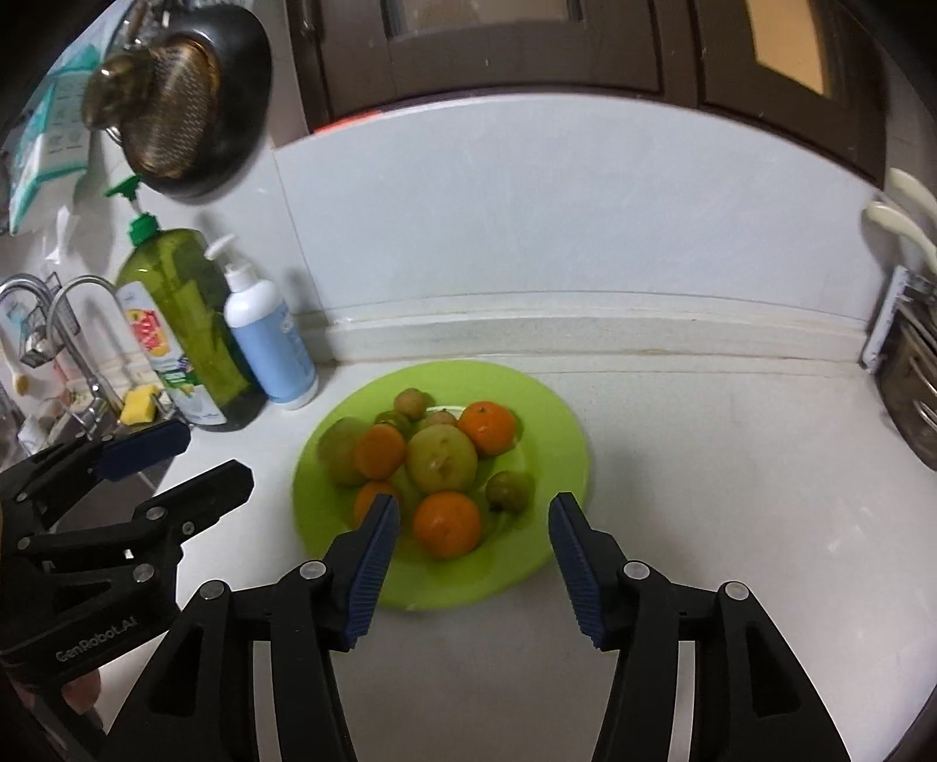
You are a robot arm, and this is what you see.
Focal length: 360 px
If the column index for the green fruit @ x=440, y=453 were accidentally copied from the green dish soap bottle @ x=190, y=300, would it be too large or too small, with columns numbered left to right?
too small
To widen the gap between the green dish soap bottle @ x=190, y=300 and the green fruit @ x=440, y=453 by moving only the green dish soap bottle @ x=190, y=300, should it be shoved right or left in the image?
left
